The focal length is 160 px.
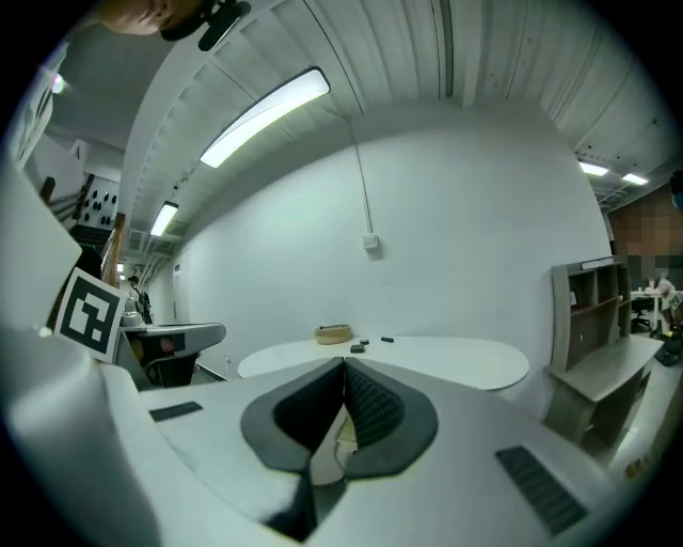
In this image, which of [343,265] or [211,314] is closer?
[343,265]

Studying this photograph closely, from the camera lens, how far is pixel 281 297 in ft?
4.120

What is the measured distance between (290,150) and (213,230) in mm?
1457

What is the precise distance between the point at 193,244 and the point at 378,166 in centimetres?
292.9

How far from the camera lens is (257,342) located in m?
1.327

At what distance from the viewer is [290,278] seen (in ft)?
4.050

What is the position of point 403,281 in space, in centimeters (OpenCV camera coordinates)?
(36.2, 4.3, 93.3)

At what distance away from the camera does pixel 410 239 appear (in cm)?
93.9

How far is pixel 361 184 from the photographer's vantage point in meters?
1.089

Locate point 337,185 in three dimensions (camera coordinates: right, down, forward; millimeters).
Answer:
(-45, -692, 1161)

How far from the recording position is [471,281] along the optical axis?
2.586ft

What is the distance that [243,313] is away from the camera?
142.3 cm

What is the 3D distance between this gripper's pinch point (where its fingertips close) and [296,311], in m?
1.165

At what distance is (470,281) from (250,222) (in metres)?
1.930

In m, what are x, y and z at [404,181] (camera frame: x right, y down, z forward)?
(0.420, -0.638, 0.976)

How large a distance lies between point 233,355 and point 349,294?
1528 millimetres

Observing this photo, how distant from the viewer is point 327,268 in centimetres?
112.7

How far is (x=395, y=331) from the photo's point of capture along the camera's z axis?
3.028ft

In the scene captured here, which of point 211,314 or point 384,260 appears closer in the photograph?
point 384,260

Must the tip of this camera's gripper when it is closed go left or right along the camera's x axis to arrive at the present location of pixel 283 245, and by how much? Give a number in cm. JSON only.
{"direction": "left", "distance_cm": 49.8}

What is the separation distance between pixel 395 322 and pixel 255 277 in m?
1.248

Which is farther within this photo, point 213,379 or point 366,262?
point 213,379

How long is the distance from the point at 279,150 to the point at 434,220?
5.749ft

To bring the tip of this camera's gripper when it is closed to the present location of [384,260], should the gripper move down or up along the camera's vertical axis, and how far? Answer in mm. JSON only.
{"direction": "up", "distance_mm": 141}

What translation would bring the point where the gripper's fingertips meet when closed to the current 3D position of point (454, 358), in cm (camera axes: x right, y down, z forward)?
(43.6, 27.3, 40.7)
